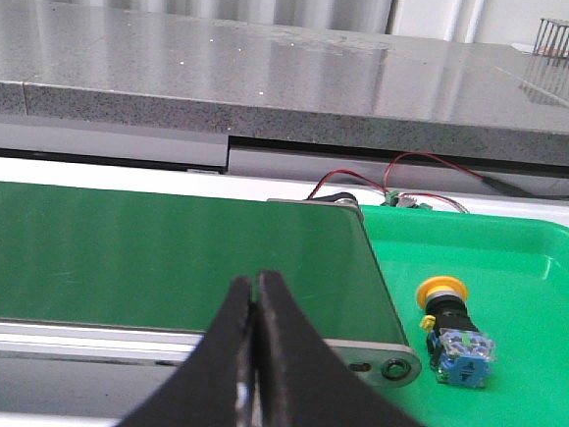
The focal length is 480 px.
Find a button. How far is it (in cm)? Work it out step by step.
Pixel: (454, 333)
Edge pixels: (444, 276), (469, 388)
Size in the image = √((469 − 444)² + (388 − 276)²) = 115 px
Real size ≈ 7.9 cm
Distance from the camera = focal length × real size / size in the image = 480 × 7.9 / 115 = 33.0 cm
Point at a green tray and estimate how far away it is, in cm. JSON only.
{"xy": [519, 251], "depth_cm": 46.8}
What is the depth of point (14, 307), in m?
0.264
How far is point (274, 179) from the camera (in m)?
0.573
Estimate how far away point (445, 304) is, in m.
0.351
